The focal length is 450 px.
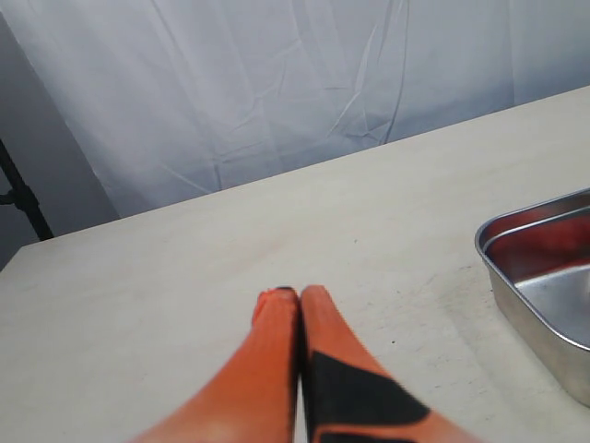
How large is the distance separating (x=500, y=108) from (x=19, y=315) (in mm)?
754

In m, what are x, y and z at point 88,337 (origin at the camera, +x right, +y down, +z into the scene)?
(-0.210, 0.139, 0.468)

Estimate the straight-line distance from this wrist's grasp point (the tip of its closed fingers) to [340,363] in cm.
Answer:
4.0

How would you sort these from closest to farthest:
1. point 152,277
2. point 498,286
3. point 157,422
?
point 498,286 < point 157,422 < point 152,277

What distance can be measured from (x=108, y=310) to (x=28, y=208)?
13.26 inches

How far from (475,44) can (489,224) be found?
1.484 feet

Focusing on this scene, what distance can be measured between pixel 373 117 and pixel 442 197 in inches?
10.16

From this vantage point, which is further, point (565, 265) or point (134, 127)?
point (134, 127)

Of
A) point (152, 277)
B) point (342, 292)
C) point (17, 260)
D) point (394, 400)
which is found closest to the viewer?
point (394, 400)

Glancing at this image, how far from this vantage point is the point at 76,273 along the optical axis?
0.591 metres

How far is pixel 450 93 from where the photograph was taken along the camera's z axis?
0.735 metres

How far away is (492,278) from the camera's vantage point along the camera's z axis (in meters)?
0.332

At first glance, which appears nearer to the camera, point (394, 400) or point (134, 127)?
point (394, 400)

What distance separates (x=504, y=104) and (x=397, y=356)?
22.10 inches

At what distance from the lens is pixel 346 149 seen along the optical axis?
2.493 ft

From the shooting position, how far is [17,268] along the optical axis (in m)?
0.650

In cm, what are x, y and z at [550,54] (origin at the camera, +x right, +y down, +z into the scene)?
(40.7, -23.1, 72.5)

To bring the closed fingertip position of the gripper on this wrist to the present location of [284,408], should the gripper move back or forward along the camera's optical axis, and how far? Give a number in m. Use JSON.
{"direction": "back", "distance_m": 0.053}

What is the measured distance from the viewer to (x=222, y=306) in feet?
1.487

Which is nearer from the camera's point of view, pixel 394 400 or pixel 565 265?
pixel 394 400

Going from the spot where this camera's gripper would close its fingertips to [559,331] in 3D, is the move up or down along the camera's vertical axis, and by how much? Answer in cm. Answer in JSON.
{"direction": "down", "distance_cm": 4.2}

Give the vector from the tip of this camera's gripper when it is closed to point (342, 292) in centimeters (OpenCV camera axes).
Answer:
(4.4, 5.3, 30.6)

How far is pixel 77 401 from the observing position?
0.393 metres

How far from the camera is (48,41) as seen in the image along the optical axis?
2.132 ft

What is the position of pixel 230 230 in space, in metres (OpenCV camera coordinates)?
(-0.082, 0.038, 0.586)

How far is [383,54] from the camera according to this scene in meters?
0.696

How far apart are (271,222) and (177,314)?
168 millimetres
